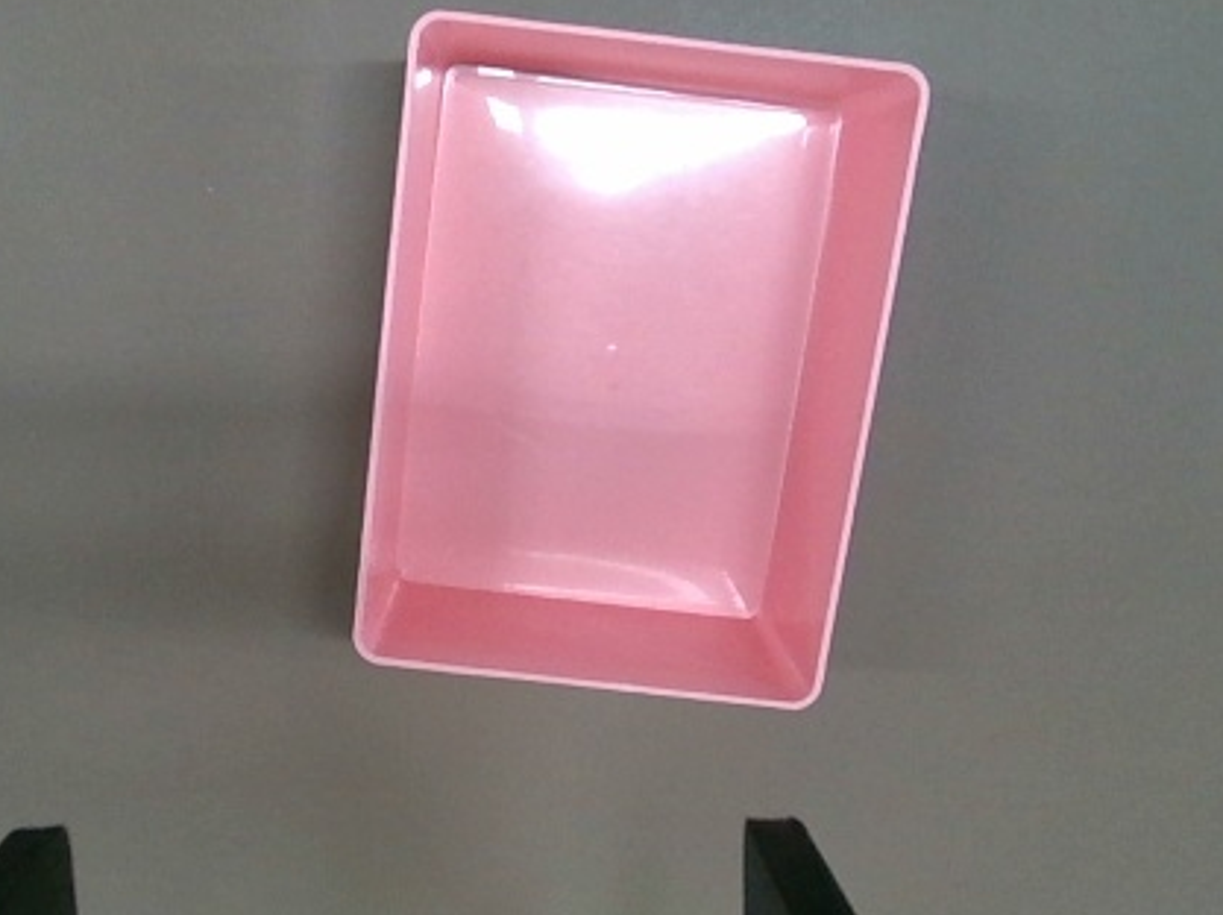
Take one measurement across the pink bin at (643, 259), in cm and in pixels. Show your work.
Real size ≈ 32.6 cm
Edge pixels: (598, 685), (672, 38)
Size in the image = sqrt((672 - 598)^2 + (685 - 38)^2) = 651 px
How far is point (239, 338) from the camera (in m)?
0.650
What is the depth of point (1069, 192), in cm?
62.1
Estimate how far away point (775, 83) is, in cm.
57.3
